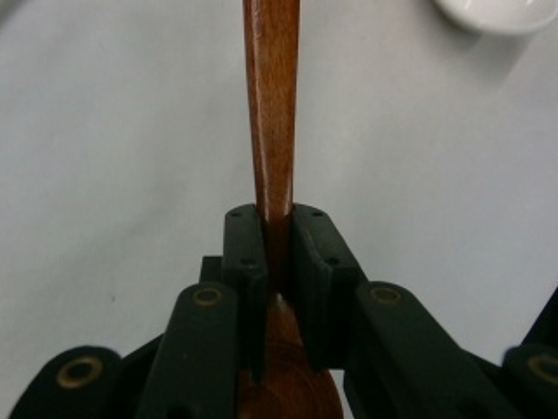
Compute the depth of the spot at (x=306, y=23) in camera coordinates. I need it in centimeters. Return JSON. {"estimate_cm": 15.4}
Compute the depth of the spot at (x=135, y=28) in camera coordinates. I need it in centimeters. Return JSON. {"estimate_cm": 13.8}
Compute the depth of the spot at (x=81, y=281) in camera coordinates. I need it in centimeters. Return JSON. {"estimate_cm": 12.5}
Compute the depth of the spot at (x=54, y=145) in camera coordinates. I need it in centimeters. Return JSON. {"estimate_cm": 12.8}
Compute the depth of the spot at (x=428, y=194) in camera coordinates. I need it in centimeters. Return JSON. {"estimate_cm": 15.8}
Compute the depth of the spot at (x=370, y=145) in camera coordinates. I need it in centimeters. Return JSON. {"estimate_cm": 15.5}
